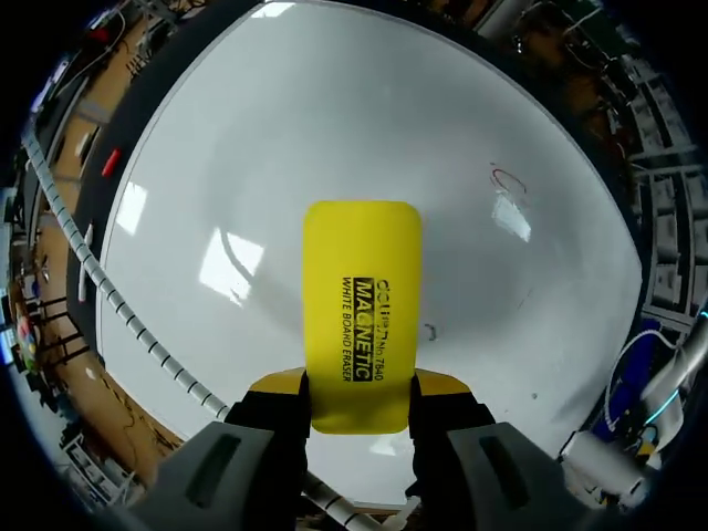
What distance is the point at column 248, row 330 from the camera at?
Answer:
17.1 cm
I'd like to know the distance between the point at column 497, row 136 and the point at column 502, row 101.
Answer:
5.9 cm
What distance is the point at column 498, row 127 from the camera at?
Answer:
17.1 cm
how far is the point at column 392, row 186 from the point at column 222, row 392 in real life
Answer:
24.0 cm
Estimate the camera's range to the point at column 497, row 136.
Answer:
17.2 cm
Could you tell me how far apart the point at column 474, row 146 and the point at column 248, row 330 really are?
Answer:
25.2 cm
